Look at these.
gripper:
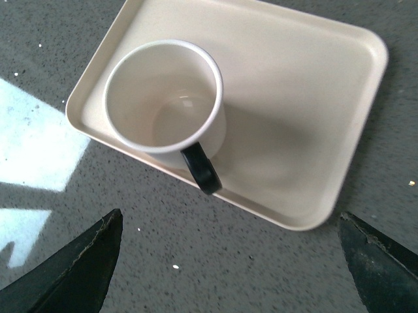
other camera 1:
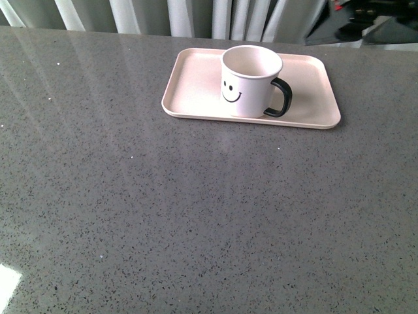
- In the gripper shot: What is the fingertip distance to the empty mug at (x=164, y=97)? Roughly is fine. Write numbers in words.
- Two hundred six millimetres
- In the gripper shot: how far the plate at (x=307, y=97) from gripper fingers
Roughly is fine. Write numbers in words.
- Two hundred fifteen millimetres
